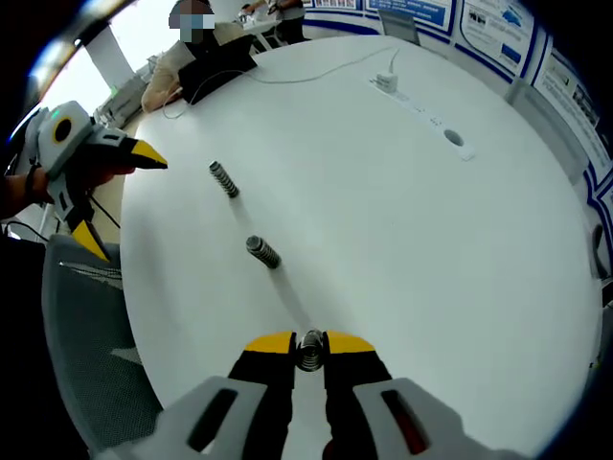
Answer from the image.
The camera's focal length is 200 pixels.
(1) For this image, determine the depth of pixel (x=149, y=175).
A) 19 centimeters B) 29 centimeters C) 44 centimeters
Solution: B) 29 centimeters
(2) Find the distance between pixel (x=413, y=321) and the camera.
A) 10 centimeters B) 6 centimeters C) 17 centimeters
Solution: C) 17 centimeters
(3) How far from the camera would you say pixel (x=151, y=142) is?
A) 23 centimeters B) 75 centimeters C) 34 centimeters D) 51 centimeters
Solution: C) 34 centimeters
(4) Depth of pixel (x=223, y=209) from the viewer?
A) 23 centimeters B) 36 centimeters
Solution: A) 23 centimeters
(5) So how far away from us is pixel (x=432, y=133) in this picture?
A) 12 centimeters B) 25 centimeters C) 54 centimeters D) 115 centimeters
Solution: B) 25 centimeters
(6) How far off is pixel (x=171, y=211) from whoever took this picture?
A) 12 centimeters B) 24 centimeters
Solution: B) 24 centimeters
